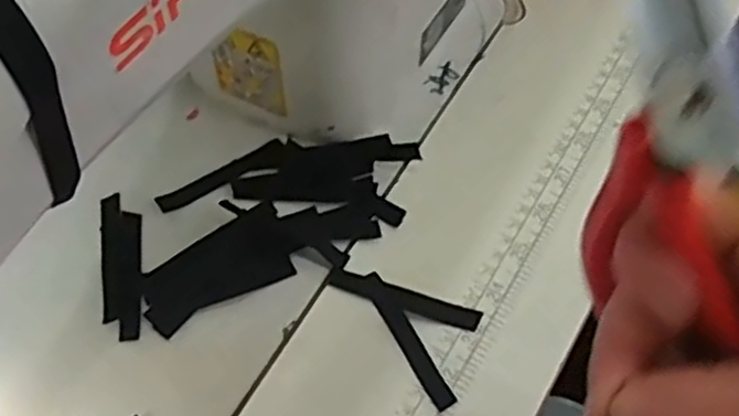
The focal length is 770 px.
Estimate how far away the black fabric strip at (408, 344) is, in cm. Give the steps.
Opposite edges: (378, 293), (448, 408)
Real size: about 6.3 cm
Size in pixels = sqrt((448 - 378)^2 + (408 - 293)^2) = 135 px
Depth = focal length * real size / size in pixels = 770 * 6.3 / 135 = 35.9 cm
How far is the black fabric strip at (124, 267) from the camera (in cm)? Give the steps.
Opposite edges: (118, 193), (121, 341)
Real size: about 7.4 cm
Size in pixels = sqrt((121 - 118)^2 + (341 - 193)^2) = 148 px
Depth = focal length * real size / size in pixels = 770 * 7.4 / 148 = 38.5 cm
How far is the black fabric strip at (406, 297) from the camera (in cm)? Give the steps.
Opposite edges: (334, 273), (477, 326)
Real size: about 7.3 cm
Size in pixels = sqrt((477 - 334)^2 + (326 - 273)^2) = 153 px
Depth = focal length * real size / size in pixels = 770 * 7.3 / 153 = 36.7 cm
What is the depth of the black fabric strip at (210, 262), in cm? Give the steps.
Opposite edges: (143, 314), (288, 240)
Real size: about 8.1 cm
Size in pixels = sqrt((288 - 143)^2 + (314 - 240)^2) = 163 px
Depth = focal length * real size / size in pixels = 770 * 8.1 / 163 = 38.3 cm
